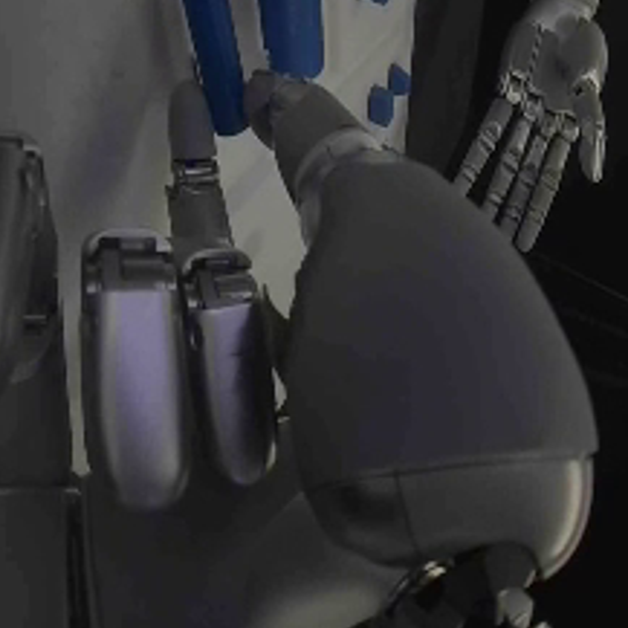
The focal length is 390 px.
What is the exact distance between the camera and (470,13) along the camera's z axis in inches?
19.62

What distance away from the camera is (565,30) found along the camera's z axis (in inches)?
10.89

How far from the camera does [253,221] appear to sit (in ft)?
0.67

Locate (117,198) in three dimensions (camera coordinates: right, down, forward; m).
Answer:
(-0.077, -0.034, 0.137)

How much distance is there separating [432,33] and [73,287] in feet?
1.34

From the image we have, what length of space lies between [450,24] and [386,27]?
0.23 m

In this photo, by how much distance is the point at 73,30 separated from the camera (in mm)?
94

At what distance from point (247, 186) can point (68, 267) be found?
0.10 m

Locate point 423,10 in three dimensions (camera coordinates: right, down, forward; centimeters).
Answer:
(11.7, -23.7, 32.9)

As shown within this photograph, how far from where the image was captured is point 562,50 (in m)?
0.28

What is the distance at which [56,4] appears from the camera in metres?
0.09

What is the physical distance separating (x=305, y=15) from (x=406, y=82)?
7.09 inches

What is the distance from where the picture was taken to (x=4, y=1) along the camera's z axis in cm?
7.2

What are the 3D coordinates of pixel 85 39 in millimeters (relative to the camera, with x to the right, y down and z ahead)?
(-76, -69, 99)

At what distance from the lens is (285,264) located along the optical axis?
0.26 m

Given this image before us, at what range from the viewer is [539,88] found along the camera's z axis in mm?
294
